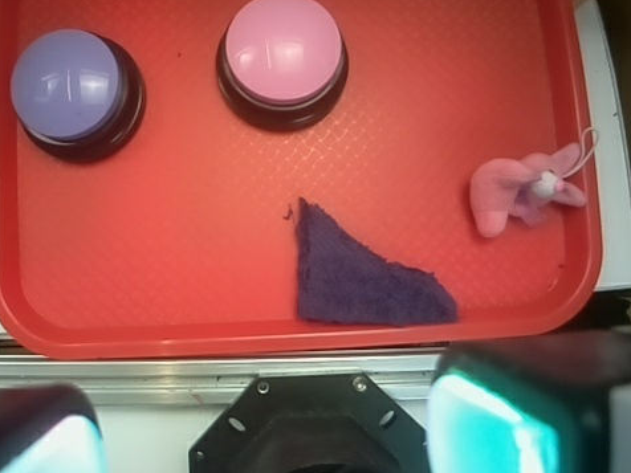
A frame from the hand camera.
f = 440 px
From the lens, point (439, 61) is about 31.7 cm away.
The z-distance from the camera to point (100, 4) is 29.8 cm.
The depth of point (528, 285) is 30.9 cm.
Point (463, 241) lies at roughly 30.6 cm from the camera.
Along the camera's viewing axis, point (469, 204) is 29.9 cm out.
